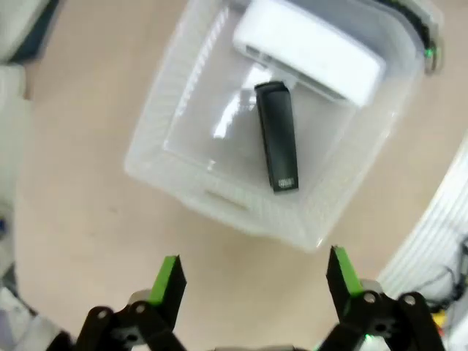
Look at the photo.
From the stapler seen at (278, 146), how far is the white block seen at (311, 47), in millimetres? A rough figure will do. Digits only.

108

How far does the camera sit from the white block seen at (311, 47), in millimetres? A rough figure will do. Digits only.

204

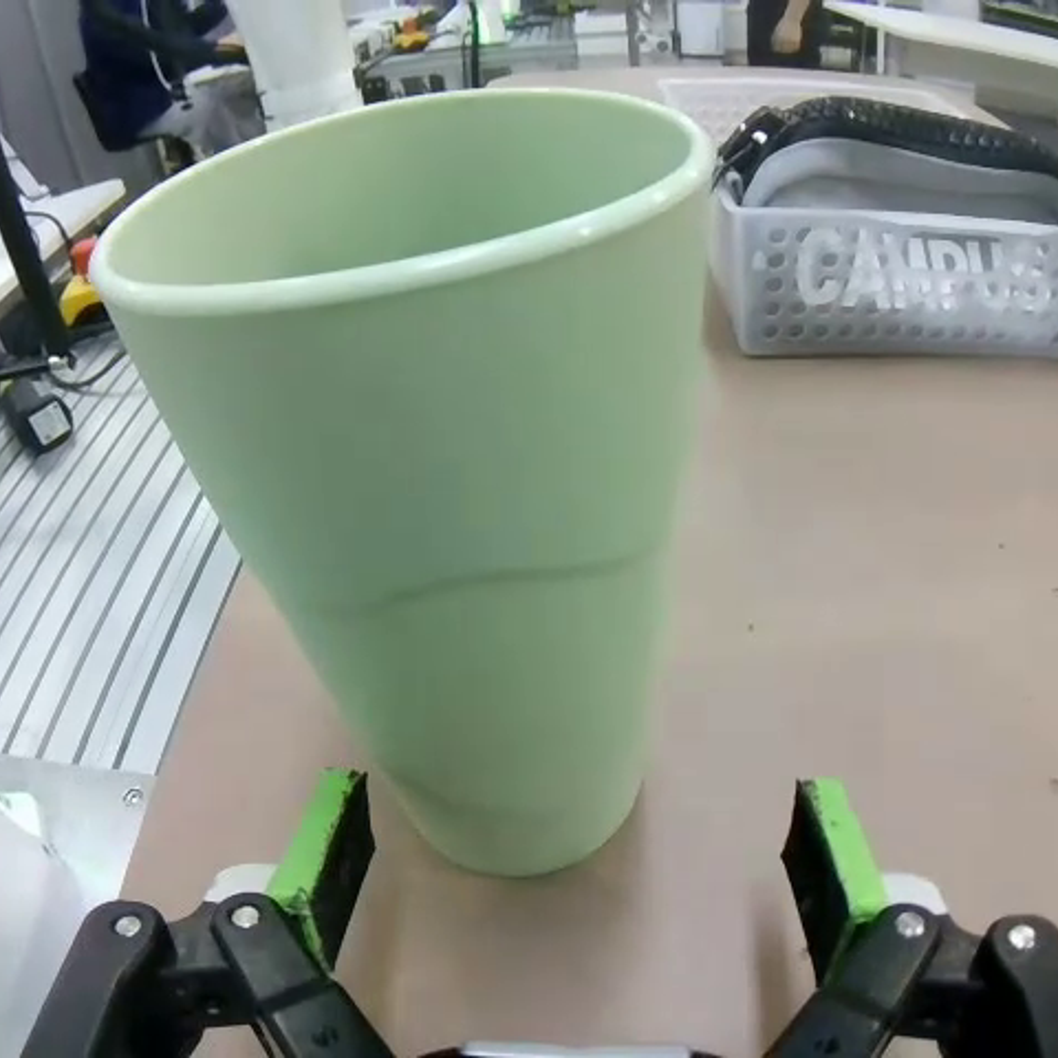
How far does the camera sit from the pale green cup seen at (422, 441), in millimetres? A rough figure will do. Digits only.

85

